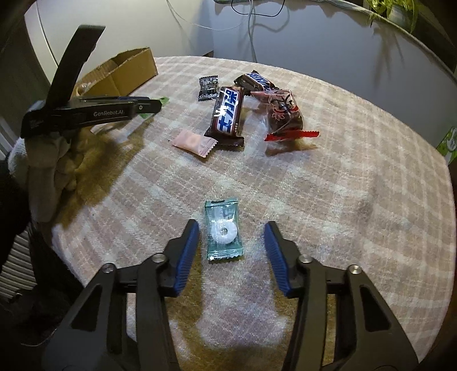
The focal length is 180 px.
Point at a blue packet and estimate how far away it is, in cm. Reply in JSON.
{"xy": [224, 241], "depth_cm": 11.7}
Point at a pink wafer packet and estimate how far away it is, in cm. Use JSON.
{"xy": [200, 144], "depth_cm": 16.4}
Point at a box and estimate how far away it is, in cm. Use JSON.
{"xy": [118, 76], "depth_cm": 21.4}
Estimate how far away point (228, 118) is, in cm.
16.5
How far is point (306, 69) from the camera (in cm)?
53.0
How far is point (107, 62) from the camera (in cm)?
28.2
